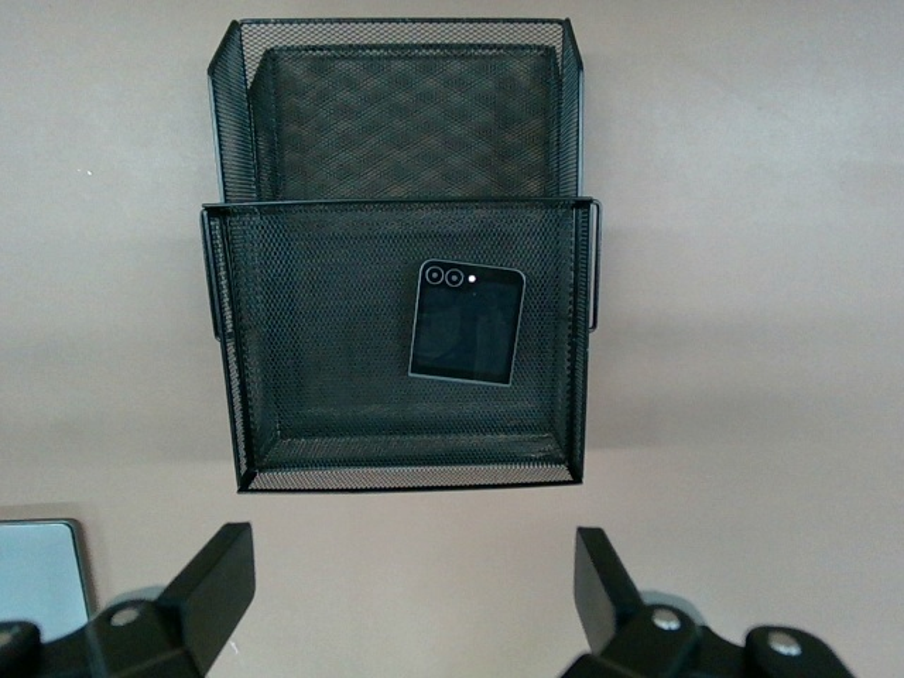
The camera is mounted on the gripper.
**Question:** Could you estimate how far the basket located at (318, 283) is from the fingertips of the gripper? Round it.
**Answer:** 35 cm.

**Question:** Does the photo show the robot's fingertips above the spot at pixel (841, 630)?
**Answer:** Yes.

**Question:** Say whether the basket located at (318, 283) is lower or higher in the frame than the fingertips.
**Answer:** Higher.

